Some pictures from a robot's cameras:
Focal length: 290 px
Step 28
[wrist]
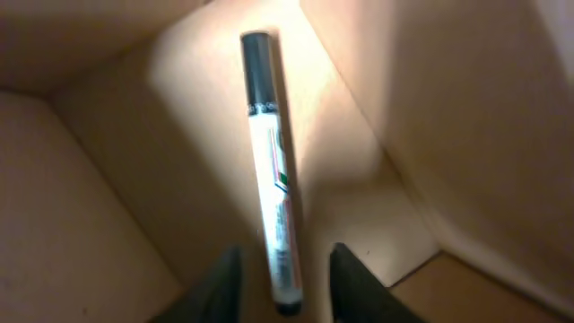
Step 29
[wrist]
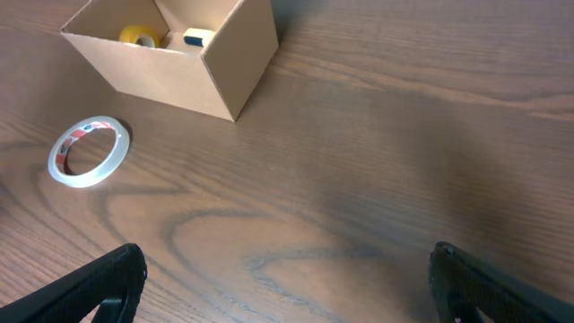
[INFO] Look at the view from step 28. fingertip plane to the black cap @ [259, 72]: 5.9 cm
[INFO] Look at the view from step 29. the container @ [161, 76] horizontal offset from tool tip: left by 13.4 cm
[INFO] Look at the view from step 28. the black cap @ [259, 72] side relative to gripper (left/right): left
